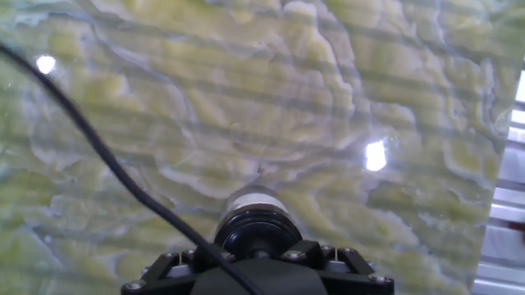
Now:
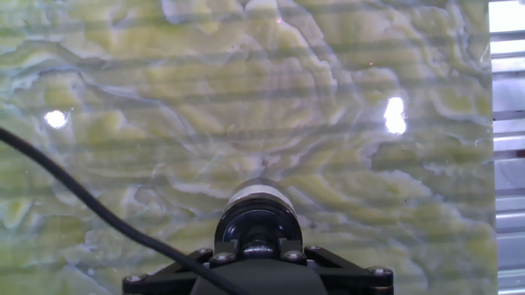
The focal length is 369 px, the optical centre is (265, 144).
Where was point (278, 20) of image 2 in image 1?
[313, 29]
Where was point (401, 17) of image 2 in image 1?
[435, 61]
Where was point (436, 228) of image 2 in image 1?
[414, 279]
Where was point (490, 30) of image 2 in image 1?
[516, 98]
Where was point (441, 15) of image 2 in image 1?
[474, 70]
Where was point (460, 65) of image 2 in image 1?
[479, 124]
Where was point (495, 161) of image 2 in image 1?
[488, 226]
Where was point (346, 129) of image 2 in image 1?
[351, 158]
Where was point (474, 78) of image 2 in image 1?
[489, 140]
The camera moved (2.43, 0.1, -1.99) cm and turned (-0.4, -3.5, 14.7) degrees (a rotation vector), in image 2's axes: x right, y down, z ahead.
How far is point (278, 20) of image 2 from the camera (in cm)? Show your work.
Match in image 1: (313, 29)
Lens distortion: small
Corrected for the turn = (313, 29) rotated by (0.4, 3.5, -14.7) degrees = (304, 14)
Shift in x = 304 - 278 = 26 px
Pixels from centre = 304 - 265 = 39 px
Depth = (focal length * move right - pixels from centre * move ahead) / shift = (369 * 2.43 - 39 * (-1.99)) / 26 = (896.67 - (-77.61)) / 26 = 974.28 / 26 = 37.5 cm
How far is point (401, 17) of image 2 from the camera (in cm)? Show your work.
Match in image 1: (435, 61)
Lens distortion: small
Corrected for the turn = (435, 61) rotated by (0.4, 3.5, -14.7) degrees = (435, 11)
Shift in x = 435 - 401 = 34 px
Pixels from centre = 435 - 265 = 170 px
Depth = (focal length * move right - pixels from centre * move ahead) / shift = (369 * 2.43 - 170 * (-1.99)) / 34 = (896.67 - (-338.3)) / 34 = 1234.97 / 34 = 36.3 cm
